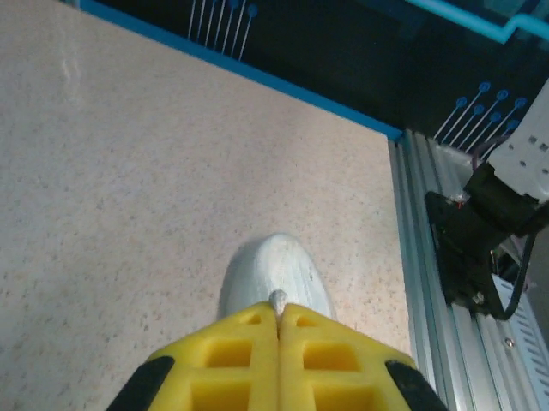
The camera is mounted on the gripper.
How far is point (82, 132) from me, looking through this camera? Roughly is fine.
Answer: The camera is separated from point (82, 132) by 38 centimetres.
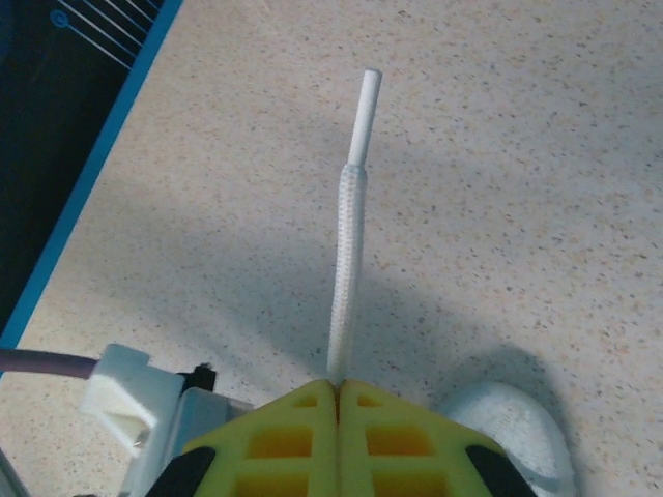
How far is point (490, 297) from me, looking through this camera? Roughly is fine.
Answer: The camera is separated from point (490, 297) by 27 centimetres.
